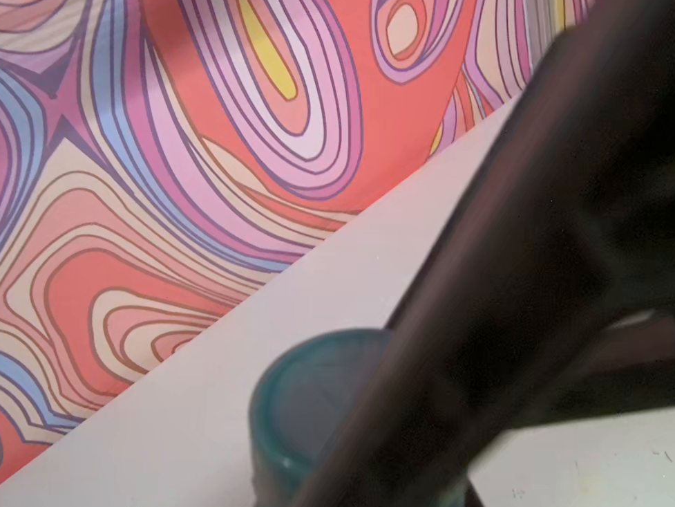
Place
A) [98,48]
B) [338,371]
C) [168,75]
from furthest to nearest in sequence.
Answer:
[168,75]
[98,48]
[338,371]

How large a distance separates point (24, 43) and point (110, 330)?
0.281 metres

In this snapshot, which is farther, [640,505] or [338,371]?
[640,505]

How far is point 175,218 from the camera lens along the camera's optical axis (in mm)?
543

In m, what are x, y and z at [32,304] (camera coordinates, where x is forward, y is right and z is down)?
(0.491, -0.309, 0.048)

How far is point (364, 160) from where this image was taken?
25.79 inches

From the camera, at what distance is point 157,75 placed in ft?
1.620

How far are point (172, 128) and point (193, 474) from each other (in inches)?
12.98

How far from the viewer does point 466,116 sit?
0.735 meters

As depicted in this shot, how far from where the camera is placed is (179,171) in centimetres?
53.2

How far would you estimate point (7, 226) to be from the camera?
0.463m

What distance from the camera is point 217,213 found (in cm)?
56.7

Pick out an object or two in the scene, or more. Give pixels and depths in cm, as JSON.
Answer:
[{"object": "paint jar", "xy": [303, 405], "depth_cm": 7.2}]

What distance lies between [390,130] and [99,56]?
371 mm

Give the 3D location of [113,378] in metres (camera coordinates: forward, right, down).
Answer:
(0.551, -0.255, 0.133)

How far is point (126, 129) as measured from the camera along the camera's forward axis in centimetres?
49.4

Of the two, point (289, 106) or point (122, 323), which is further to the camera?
point (289, 106)

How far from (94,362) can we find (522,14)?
0.782 meters
